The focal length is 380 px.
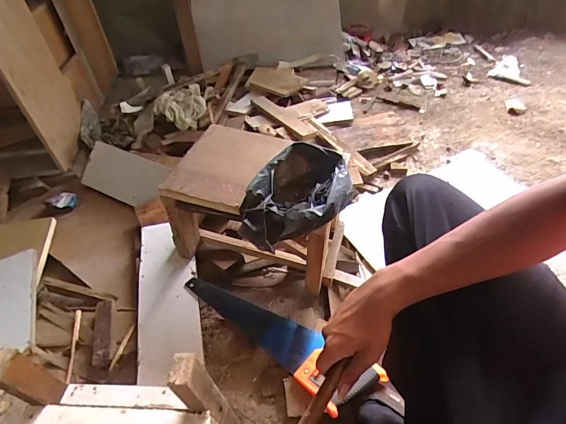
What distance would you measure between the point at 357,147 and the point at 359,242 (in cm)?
30.7

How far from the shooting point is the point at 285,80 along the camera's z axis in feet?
4.75

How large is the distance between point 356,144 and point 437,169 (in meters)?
0.26

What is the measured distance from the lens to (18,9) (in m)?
1.08

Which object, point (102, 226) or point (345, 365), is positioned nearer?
point (345, 365)

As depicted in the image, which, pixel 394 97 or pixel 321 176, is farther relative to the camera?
pixel 394 97

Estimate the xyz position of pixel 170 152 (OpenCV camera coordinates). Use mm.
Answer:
(-345, -185, 1224)

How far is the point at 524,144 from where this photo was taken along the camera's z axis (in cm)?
121.5

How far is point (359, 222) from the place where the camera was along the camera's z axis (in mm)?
1103

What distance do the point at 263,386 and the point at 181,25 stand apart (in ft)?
3.98

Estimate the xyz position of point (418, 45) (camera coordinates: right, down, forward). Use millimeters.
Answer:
(641, -784, 1760)

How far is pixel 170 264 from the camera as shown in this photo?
2.878 feet

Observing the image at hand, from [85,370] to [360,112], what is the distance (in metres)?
1.16

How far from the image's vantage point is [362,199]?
3.461 ft

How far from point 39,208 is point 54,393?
0.77 metres

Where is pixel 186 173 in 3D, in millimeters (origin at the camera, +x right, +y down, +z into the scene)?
(-185, -74, 760)

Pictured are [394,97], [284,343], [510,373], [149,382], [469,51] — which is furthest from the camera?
[469,51]

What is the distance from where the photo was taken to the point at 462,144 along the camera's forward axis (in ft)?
4.09

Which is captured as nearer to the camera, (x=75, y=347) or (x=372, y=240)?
(x=75, y=347)

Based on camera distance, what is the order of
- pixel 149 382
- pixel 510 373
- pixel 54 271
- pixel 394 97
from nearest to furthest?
pixel 510 373, pixel 149 382, pixel 54 271, pixel 394 97

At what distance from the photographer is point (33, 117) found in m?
1.11

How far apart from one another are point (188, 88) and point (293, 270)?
0.77 m

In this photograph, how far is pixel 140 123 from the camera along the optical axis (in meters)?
1.31
